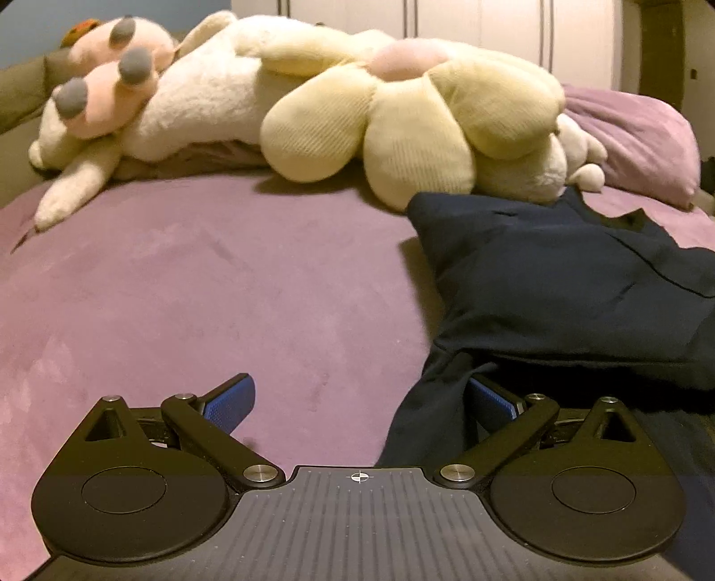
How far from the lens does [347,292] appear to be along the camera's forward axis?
274 millimetres

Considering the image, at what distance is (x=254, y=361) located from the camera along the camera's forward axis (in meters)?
0.214

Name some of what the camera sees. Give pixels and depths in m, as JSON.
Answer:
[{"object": "cream-white furry plush animal", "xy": [200, 103], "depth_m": 0.508}, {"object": "flower-shaped corduroy plush", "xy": [424, 120], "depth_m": 0.373}, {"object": "plain mauve plush bedspread", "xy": [200, 290], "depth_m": 0.282}]

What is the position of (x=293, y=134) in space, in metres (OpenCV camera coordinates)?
(-0.081, -0.230, 0.420)

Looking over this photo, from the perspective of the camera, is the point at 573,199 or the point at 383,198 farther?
the point at 383,198

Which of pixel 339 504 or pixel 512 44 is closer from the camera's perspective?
pixel 339 504

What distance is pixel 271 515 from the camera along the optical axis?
5.0cm

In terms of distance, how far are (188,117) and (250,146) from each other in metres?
0.152

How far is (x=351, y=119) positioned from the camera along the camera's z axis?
409mm

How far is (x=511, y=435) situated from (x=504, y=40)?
206.4 cm

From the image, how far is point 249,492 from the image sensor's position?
0.182ft

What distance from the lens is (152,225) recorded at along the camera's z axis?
0.409 metres

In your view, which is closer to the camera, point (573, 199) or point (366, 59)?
point (573, 199)

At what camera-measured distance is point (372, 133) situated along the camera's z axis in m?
0.409

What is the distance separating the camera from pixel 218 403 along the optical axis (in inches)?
4.11

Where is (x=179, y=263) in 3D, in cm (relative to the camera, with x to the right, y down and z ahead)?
(-18.4, -3.9, 32.1)

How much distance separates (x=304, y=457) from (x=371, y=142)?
1.278 ft

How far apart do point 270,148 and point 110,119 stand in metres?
0.504
